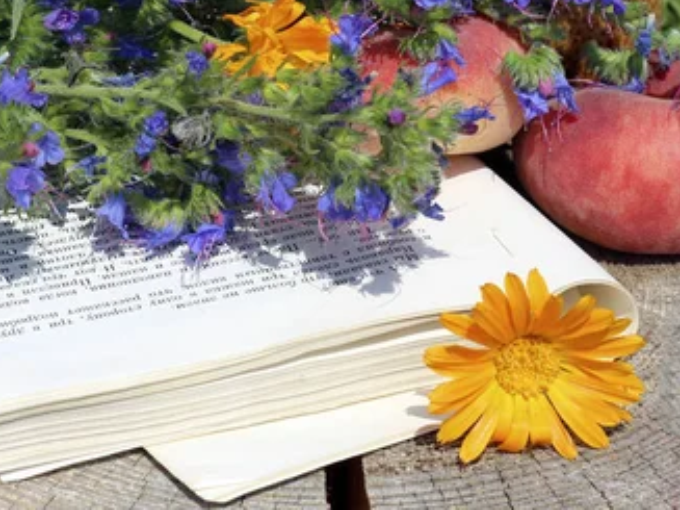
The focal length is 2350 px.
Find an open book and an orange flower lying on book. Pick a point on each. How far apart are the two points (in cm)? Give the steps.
Open book: at (171, 329), depth ≈ 56.9 cm
Orange flower lying on book: at (533, 371), depth ≈ 56.9 cm
Offset across the image ≈ 8.8 cm
Depth offset = 56.9 - 56.9 = 0.0 cm
Straight-line distance = sqrt(offset across the image^2 + depth offset^2) = sqrt(8.8^2 + 0.0^2) = 8.8 cm
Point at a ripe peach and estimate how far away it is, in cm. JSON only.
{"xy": [658, 163], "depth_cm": 61.8}
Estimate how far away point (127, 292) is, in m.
0.584
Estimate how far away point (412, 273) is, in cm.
59.2
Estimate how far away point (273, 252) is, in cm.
60.3
